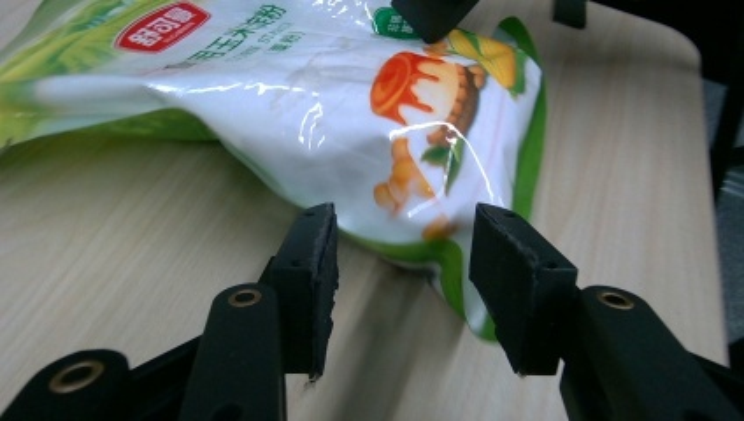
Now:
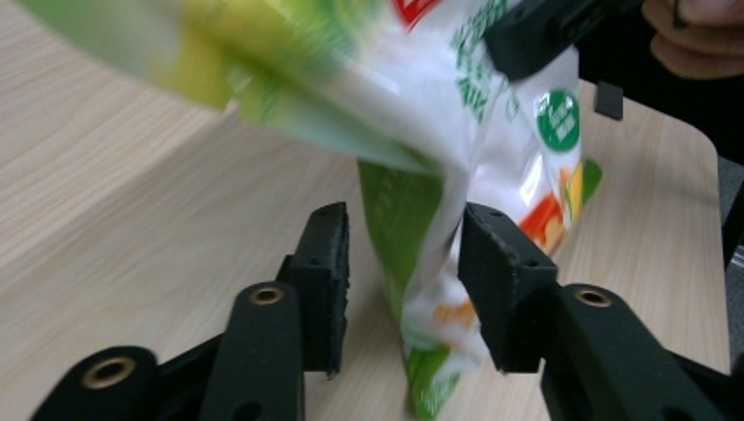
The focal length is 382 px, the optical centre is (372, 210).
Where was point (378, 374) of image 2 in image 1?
hidden
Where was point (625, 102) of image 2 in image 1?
[589, 9]
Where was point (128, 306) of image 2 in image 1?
out of view
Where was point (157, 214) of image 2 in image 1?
out of view
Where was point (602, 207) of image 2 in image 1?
[563, 135]
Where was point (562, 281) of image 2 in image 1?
hidden
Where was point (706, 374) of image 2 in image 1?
on the gripper
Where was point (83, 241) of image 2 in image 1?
out of view
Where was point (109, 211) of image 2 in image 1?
out of view
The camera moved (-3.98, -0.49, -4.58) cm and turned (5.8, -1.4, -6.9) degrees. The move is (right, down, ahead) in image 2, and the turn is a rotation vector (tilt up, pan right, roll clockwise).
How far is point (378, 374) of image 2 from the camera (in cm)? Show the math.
In image 1: hidden, so can't triangulate
Estimated depth ≈ 15.5 cm
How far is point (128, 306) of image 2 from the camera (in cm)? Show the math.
In image 1: out of view, so can't triangulate
Estimated depth ≈ 15.7 cm
